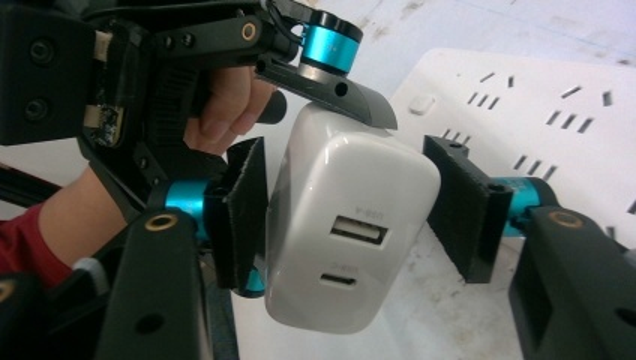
The white USB charger seen at [345, 225] vs point [245, 108]: is the first one farther from the camera?
No

how far away is point [60, 20] from the camera in this shot
Use millimeters. Just the number.
111

For this image, determine the depth of point [185, 95]. Use millimeters. Just the number.
141

depth of point [552, 89]
Use millimeters. Just the number.
152

Camera distance of point [177, 102]? Use millimeters. Just the number.
140

Find the distance between point [158, 203] and the white USB charger seen at [345, 225]. Use millimeters. Just the number.
46

How far does point [158, 203] lie from the point of view of this shot? Use millimeters. Just the number.
79

